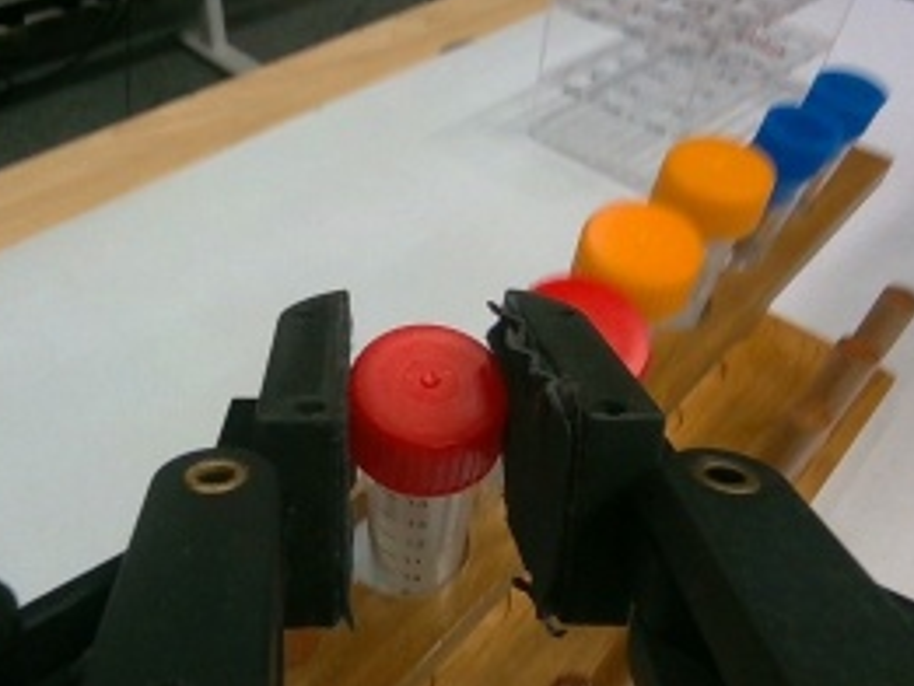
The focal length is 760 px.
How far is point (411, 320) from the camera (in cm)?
30.1
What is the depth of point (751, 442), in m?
0.24
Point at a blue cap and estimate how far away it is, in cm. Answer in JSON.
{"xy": [845, 96], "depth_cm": 17.6}
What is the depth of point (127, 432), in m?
0.26
